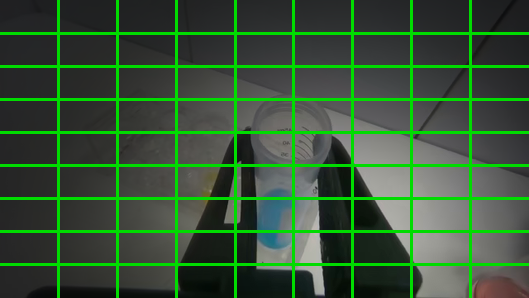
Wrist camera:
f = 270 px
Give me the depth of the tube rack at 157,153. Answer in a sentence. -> I'd say 325 millimetres.
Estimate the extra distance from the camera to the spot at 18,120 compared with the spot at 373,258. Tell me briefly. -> 298 millimetres more distance.
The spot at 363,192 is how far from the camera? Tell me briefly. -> Depth: 89 millimetres.
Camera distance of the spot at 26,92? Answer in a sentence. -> That's 408 millimetres.
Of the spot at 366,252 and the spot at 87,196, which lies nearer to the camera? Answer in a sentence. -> It looks like the spot at 366,252 is nearer.
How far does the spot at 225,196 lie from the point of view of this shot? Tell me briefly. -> 93 millimetres, roughly.
